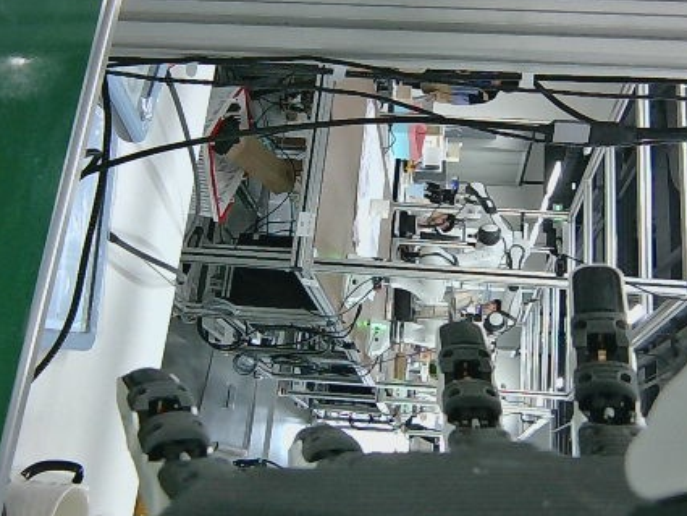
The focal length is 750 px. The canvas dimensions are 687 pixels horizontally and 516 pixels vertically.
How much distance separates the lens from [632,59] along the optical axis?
0.471m

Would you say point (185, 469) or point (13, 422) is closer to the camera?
point (185, 469)

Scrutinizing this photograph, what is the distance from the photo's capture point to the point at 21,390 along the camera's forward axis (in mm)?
308

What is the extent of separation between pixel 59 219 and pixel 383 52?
0.832 ft

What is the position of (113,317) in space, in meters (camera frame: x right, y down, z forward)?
(-0.291, 0.076, 0.981)

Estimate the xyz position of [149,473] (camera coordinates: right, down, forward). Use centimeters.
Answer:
(-4.5, 5.0, 17.8)

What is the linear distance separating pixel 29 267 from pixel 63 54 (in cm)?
8.9

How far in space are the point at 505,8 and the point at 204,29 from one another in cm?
20.0

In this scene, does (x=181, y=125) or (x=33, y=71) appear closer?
(x=33, y=71)

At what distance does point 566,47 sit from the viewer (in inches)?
18.68

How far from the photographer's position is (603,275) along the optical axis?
0.748ft

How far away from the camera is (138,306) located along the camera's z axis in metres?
1.059

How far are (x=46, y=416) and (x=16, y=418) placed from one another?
0.546 metres

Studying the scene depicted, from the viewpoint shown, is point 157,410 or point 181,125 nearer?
point 157,410

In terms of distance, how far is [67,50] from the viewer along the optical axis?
0.320 metres

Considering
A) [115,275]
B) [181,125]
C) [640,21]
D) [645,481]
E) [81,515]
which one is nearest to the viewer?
[645,481]

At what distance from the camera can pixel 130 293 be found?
1032 mm

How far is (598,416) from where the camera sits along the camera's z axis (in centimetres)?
19.7

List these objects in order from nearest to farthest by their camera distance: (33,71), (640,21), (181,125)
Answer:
(33,71) < (640,21) < (181,125)

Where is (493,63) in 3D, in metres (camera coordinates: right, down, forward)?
(0.100, -0.129, 0.490)

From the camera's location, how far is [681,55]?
18.33 inches

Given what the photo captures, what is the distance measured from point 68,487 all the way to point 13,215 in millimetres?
519

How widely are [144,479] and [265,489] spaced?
0.289 feet
